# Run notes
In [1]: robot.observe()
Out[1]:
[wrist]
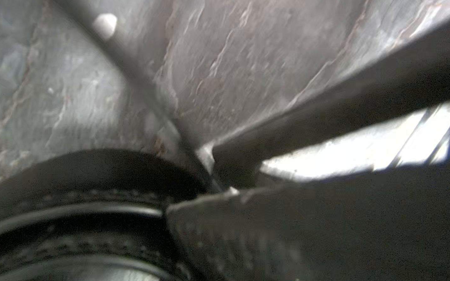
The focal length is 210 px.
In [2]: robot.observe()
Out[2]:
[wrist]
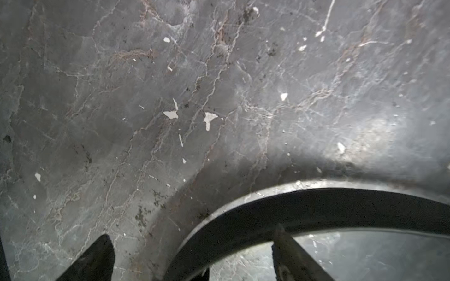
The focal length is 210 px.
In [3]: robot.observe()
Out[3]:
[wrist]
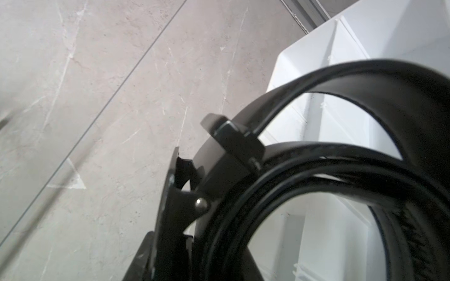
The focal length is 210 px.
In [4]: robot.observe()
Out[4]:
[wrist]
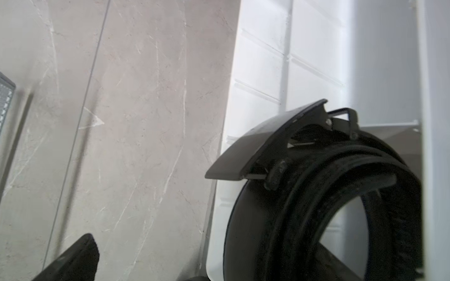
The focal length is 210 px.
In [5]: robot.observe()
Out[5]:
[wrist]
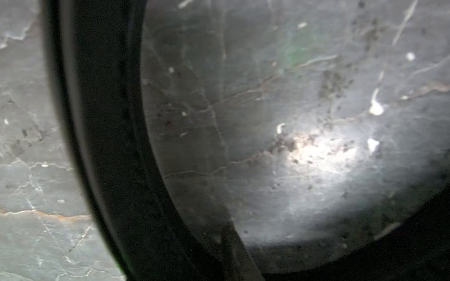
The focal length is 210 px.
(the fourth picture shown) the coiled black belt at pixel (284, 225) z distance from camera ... 8.6 cm
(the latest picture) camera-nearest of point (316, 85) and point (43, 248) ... Point (316, 85)
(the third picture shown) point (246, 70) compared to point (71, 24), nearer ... Point (71, 24)
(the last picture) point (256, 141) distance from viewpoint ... 7.5 cm
